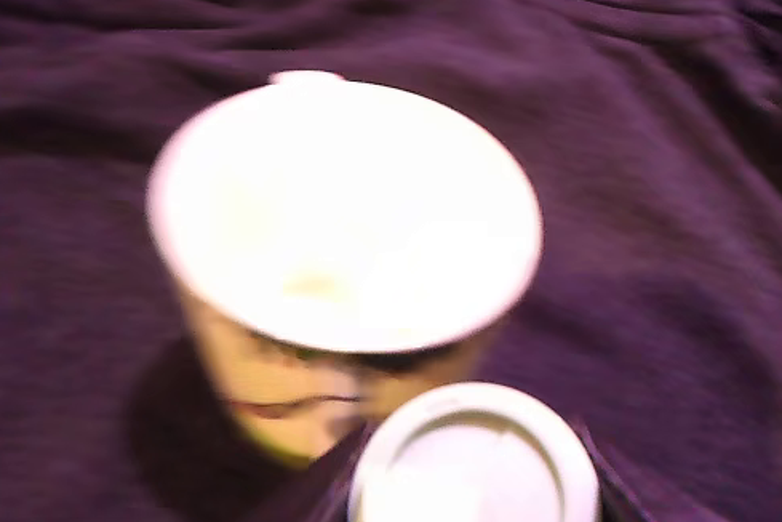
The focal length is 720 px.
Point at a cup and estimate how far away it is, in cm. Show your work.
Position in the image: (474, 500)
Opposite edges: (349, 517), (598, 517)
Size in the image = 598 - 349 = 249 px
True size ≈ 3.4 cm
Depth = focal length × true size / size in the image = 720 × 3.4 / 249 = 9.8 cm
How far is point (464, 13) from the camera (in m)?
0.294
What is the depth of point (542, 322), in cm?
24.3
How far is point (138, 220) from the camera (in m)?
0.247
